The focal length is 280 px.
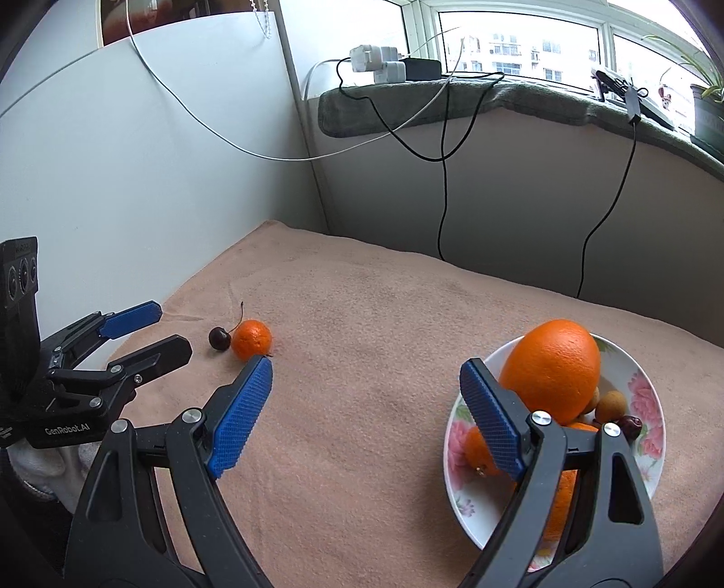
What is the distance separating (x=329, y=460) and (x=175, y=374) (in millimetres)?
196

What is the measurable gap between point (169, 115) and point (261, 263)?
255 millimetres

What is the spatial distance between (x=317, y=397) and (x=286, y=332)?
3.30 inches

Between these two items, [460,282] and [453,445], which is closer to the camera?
[453,445]

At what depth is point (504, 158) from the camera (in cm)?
30.4

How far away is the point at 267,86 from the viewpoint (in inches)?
14.06

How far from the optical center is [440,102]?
0.993 ft

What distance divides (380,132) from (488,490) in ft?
1.461

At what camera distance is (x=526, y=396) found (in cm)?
12.5

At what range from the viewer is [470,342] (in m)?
0.225

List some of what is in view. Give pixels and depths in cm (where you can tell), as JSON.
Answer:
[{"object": "small mandarin", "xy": [251, 339], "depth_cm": 23.2}, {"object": "flowered plate", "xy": [638, 380]}, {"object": "dark cherry", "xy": [219, 338], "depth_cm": 25.6}, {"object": "window sill", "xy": [497, 102]}]

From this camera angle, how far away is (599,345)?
157mm

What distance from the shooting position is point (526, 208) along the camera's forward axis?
12.87 inches

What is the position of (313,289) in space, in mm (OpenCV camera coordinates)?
(-56, 4, 309)

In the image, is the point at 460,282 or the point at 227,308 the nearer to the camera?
the point at 460,282

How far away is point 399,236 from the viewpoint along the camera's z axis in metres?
0.491

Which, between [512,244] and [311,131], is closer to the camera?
[512,244]

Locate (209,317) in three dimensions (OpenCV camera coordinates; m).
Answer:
(-0.190, 0.039, 0.302)
